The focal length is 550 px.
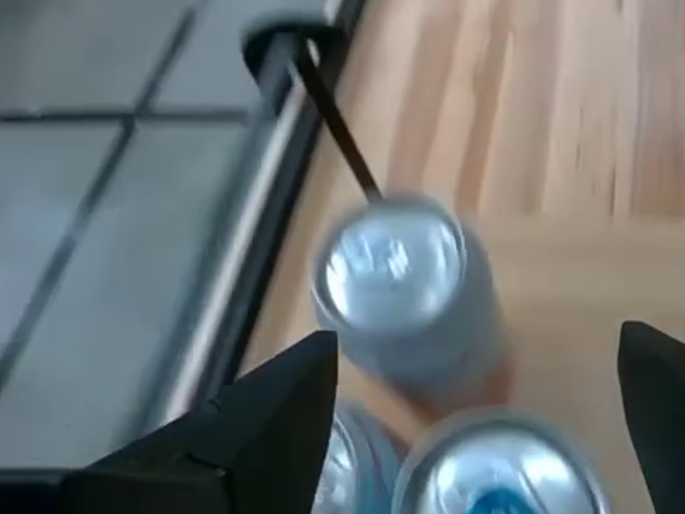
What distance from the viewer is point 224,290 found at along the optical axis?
410mm

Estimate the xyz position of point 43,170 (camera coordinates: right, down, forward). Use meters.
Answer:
(-1.073, -0.314, 2.137)

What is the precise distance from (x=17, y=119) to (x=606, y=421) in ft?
8.59

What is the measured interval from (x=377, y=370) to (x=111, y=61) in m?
2.49

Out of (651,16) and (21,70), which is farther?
(21,70)

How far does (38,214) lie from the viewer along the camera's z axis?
2.02m

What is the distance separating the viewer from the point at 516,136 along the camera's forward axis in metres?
0.40

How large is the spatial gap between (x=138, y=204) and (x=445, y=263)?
1825 mm

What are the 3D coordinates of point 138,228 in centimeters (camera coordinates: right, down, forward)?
(-63.0, -9.0, 181.0)

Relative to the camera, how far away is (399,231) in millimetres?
193

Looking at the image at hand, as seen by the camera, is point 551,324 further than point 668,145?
No

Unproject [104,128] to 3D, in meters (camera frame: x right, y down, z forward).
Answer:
(-0.863, -0.473, 2.138)

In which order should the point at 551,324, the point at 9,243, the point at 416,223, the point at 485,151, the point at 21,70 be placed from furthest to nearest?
the point at 21,70
the point at 9,243
the point at 485,151
the point at 551,324
the point at 416,223

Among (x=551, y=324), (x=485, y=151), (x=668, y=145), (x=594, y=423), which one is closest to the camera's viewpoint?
(x=594, y=423)

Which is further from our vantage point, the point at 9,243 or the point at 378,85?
the point at 9,243

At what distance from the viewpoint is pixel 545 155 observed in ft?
1.26

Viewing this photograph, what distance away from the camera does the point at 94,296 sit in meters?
1.73

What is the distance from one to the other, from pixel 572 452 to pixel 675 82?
1.150 feet

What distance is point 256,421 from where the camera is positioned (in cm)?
7.1

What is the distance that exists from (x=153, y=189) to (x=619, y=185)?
172.8 centimetres

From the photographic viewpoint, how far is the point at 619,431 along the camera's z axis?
0.24m

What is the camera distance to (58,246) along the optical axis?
1900mm

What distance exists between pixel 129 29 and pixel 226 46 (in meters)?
0.57
